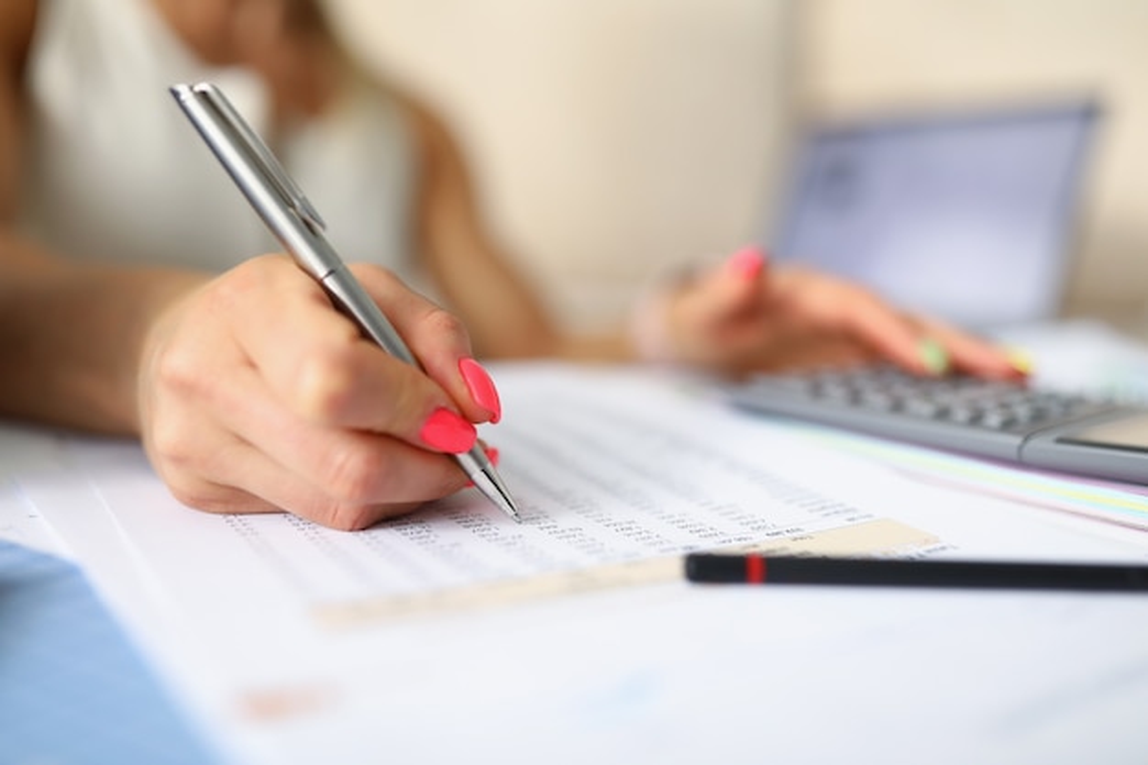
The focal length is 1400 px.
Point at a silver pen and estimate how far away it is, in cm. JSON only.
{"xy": [307, 241], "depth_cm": 32.8}
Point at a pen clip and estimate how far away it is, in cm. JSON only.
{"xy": [261, 156], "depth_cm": 33.2}
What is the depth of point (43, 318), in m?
0.433
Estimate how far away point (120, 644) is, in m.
0.278
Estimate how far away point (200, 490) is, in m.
0.343
